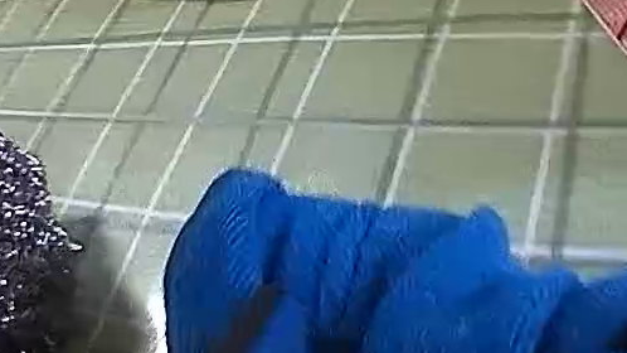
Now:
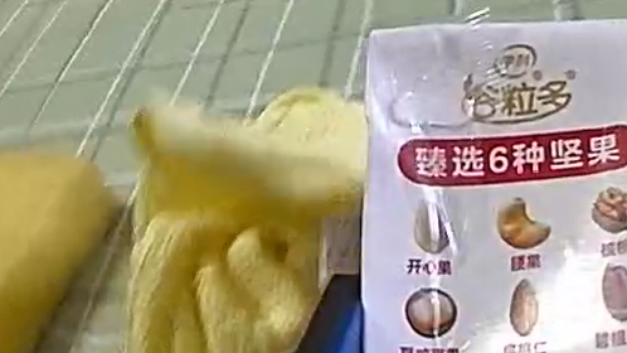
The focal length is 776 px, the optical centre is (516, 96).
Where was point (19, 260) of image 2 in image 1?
out of view
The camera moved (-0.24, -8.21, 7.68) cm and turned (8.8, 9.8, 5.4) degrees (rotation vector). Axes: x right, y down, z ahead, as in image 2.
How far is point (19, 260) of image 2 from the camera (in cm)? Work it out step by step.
In image 1: out of view, so can't triangulate
Estimated depth ≈ 18.7 cm
